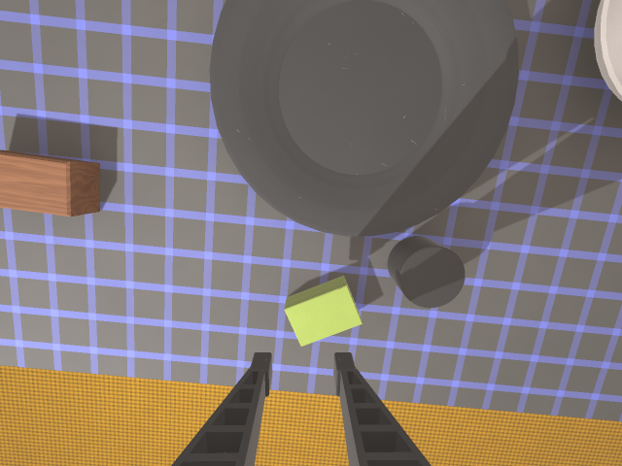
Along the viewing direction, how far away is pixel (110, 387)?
42.5 in
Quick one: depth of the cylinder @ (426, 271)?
7.3 in
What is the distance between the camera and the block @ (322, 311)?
7.9 in
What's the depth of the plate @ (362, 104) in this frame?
7.6 in
